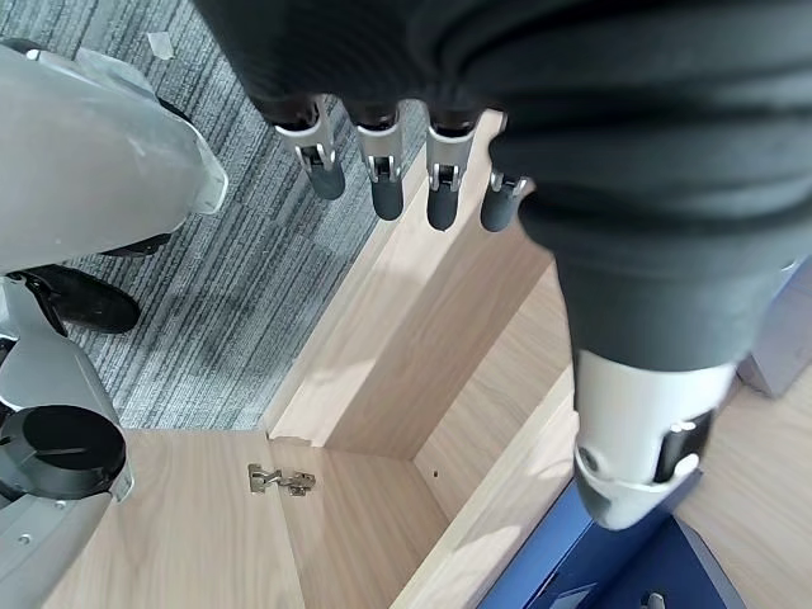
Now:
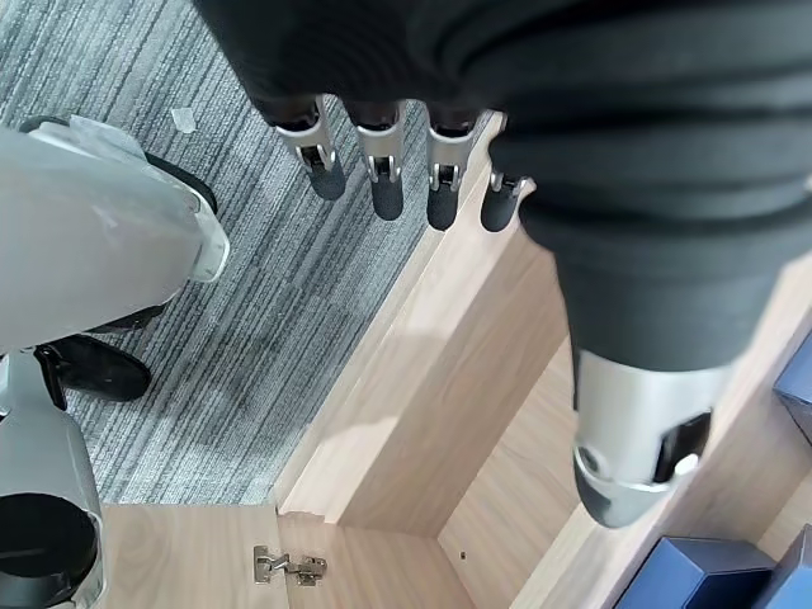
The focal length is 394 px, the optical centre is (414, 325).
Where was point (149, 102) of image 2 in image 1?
[124, 25]
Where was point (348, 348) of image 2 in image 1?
[331, 287]
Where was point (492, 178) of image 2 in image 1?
on the gripper
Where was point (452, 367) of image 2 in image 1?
[430, 307]
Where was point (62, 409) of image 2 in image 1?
[64, 335]
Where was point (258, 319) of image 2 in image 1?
[242, 256]
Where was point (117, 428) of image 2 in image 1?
[109, 359]
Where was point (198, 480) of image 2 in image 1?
[191, 408]
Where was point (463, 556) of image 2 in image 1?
[436, 474]
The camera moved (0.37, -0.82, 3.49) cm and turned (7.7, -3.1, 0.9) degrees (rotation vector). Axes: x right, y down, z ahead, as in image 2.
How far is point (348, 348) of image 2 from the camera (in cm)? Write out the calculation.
Match in image 1: (331, 287)
Lens distortion: small
Corrected for the turn = (331, 287) rotated by (-7.7, 3.1, -0.9) degrees = (353, 341)
Shift in y = 341 - 348 = -7 px, too small to triangulate
Estimated depth: about 60.4 cm
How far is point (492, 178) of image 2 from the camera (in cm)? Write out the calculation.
Match in image 1: it moves with the camera, so can't triangulate
Estimated depth: about 15.3 cm
